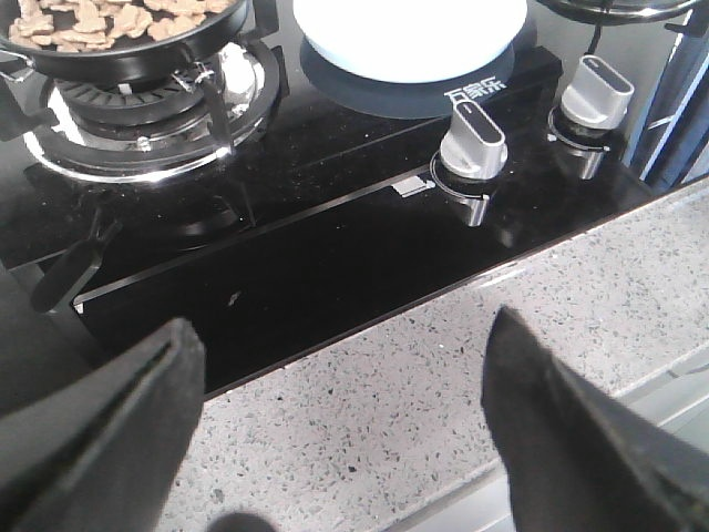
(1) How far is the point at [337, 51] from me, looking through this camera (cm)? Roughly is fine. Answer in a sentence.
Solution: Seen from the camera, the point at [337, 51] lies at a depth of 41 centimeters.
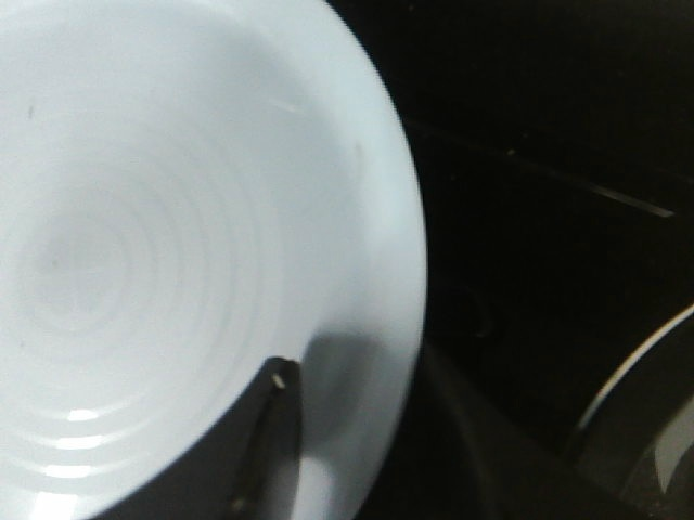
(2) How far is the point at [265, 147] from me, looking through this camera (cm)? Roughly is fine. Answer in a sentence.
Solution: Seen from the camera, the point at [265, 147] lies at a depth of 14 centimeters.
